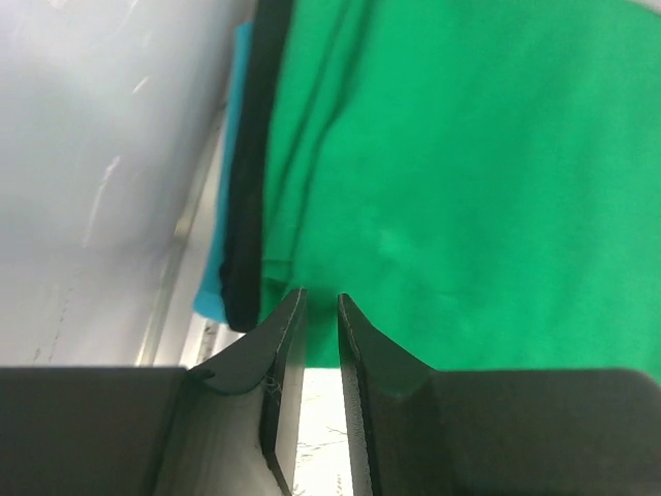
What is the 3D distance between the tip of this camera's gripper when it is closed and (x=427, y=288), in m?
0.05

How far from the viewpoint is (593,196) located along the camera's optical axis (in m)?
0.19

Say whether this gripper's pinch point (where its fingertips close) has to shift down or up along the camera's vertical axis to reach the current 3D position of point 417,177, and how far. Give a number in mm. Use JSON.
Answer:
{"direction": "up", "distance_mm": 51}

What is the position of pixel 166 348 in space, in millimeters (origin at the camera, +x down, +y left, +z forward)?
(59, 95, 247)

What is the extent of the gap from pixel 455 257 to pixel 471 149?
2.00 inches

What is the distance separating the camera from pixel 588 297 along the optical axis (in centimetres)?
19.2

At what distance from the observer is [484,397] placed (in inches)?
1.25

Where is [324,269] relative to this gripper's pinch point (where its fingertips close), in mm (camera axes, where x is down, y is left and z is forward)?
(-11, -2, 19)

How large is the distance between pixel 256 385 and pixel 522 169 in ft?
0.56

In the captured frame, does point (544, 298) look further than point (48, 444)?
Yes

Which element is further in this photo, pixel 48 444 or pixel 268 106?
pixel 268 106

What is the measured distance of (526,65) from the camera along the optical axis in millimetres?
188

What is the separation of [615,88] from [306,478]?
0.924 feet

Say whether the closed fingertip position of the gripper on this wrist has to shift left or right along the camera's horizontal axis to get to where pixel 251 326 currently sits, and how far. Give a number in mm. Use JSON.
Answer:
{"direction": "left", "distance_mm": 32}

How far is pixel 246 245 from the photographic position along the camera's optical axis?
0.650ft

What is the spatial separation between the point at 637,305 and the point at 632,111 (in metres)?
0.10

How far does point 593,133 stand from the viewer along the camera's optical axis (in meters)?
0.19

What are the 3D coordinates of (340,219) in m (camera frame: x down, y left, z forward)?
(-0.013, -0.008, 0.171)

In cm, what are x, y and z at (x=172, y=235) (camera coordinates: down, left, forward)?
(-0.9, 8.5, 23.0)

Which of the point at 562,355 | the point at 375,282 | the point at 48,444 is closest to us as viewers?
the point at 48,444

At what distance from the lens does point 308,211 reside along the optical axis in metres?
0.17

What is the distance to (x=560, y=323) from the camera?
0.19m

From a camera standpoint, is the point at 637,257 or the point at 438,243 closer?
the point at 438,243

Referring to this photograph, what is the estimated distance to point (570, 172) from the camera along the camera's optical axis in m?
0.19

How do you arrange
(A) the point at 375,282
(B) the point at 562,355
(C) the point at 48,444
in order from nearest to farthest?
(C) the point at 48,444
(A) the point at 375,282
(B) the point at 562,355

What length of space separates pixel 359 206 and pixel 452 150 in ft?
0.17
